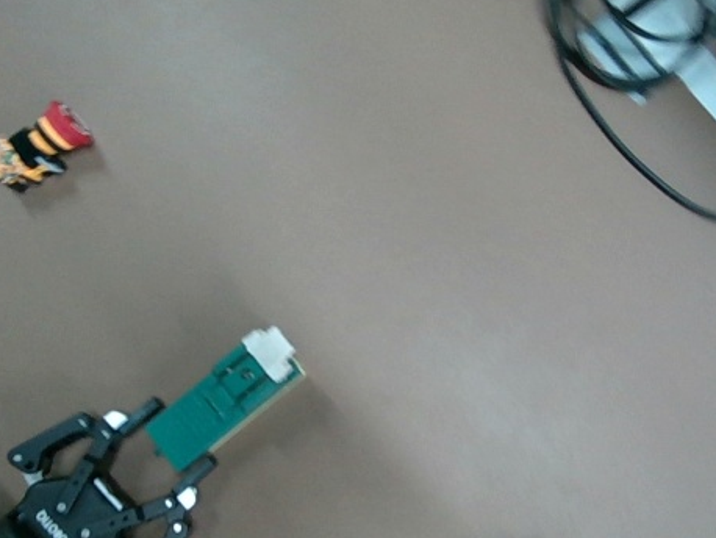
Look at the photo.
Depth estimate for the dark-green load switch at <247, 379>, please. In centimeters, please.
Approximately 44.9 cm
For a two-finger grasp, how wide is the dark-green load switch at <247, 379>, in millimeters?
Approximately 45 mm
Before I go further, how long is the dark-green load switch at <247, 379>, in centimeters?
Approximately 13.1 cm
